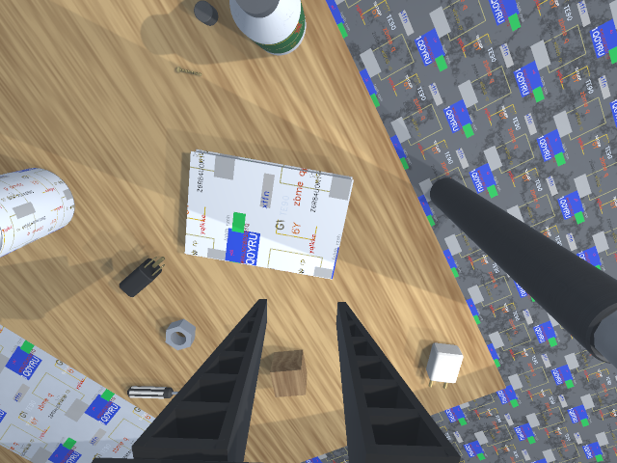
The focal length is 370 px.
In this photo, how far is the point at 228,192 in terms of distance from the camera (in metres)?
0.398

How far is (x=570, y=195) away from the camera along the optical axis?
1.079m

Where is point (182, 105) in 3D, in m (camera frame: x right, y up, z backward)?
(-0.132, 0.132, -0.387)

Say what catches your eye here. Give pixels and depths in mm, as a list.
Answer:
- nut [178, 340]: 478 mm
- bottle [271, 23]: 265 mm
- cylinder [205, 13]: 339 mm
- bolt [188, 71]: 372 mm
- book [265, 213]: 404 mm
- plug [142, 277]: 421 mm

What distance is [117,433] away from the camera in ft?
1.799

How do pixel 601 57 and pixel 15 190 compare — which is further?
pixel 601 57

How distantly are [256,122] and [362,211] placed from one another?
15.1cm

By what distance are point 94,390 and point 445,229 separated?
975mm

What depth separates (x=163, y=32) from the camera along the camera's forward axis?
0.364 metres

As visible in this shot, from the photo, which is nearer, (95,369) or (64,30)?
(64,30)

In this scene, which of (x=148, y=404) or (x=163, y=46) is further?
(x=148, y=404)

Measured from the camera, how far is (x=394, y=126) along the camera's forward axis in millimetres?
1037

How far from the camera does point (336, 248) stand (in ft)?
1.358

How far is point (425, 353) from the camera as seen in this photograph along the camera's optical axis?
47.6 cm

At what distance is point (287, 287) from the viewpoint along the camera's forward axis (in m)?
0.453

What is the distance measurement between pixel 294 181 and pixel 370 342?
27.5cm

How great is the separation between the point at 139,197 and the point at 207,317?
17.2 cm

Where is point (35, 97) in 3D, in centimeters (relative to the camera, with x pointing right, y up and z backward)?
(-29.1, 14.2, -39.1)
